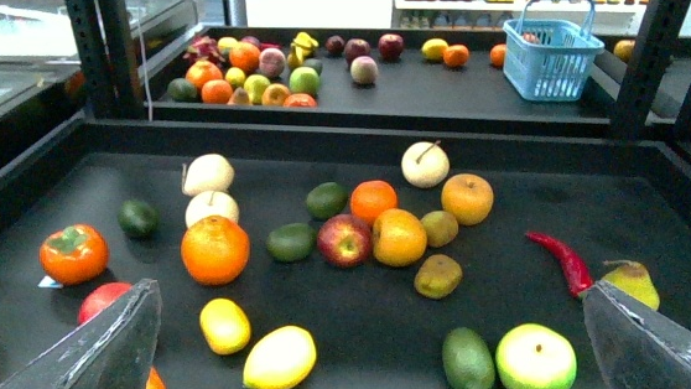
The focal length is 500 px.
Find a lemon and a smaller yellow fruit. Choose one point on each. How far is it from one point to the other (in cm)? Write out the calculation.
Lemon: pixel (279, 359), depth ≈ 55.3 cm
Smaller yellow fruit: pixel (225, 325), depth ≈ 60.4 cm
Difference in the image plane ≈ 7.5 cm
Depth difference = 60.4 - 55.3 = 5.1 cm
Distance = √(difference in the image plane² + depth difference²) = √(7.5² + 5.1²) = 9.1 cm
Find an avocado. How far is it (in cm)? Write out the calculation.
Location: (468, 362)
Edge pixels: (444, 371), (492, 357)
Size in the image = √((492 - 444)² + (371 - 357)²) = 50 px
True size ≈ 5.9 cm
Depth = focal length × true size / size in the image = 500 × 5.9 / 50 = 59.0 cm
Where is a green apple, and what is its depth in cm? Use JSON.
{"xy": [534, 362], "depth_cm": 55.2}
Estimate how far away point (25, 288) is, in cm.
72.0
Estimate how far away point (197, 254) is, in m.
0.69
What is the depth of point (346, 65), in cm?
179.9
